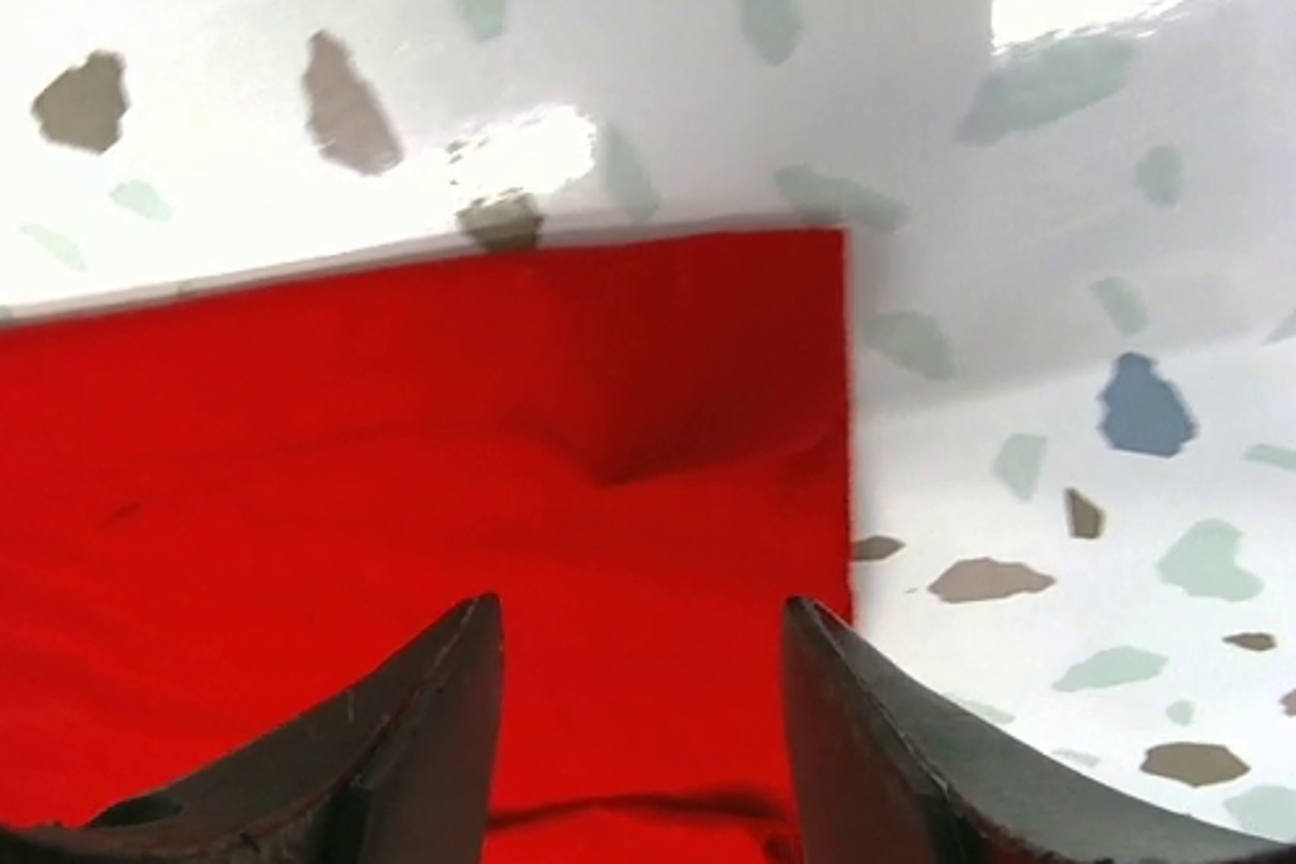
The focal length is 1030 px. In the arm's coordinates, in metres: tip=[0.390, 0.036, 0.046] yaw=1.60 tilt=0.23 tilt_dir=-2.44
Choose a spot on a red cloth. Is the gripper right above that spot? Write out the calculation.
Red cloth: at (110, 542)
Spot straight below the gripper: (669, 474)
Gap right in the image ~ -0.116 m
Gap up in the image ~ -0.032 m
Image right, in the arm's axes = (cos(yaw), sin(yaw)) = (cos(1.60), sin(1.60)) = (-0.029, 1.000)
Image up, in the arm's axes = (-sin(yaw), cos(yaw)) = (-1.000, -0.029)
Move = gap right * image right + gap up * image up = -0.116 * (-0.029, 1.000) + (-0.032) * (-1.000, -0.029) = (0.035, -0.115) m
New position = tip + move = (0.390, 0.036) + (0.035, -0.115) = (0.425, -0.079) m
Length of the move = sqrt(0.035**2 + (-0.115)**2) = 0.120 m
Lined up (within 0.02 m)? 0.120 >= 0.02, so no
